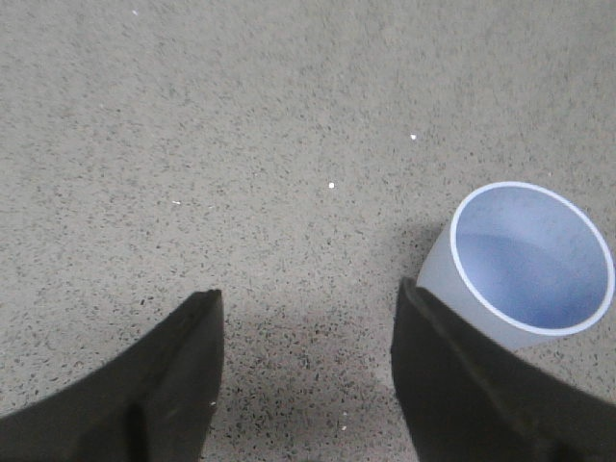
foreground pick, the point at (x=499, y=333) vs the point at (x=269, y=272): point at (x=499, y=333)
the point at (x=371, y=305) z distance from camera (centimeters): 31.5
distance camera to the point at (x=321, y=363) (centimeters): 29.4
depth at the point at (x=13, y=245) (centimeters): 31.1
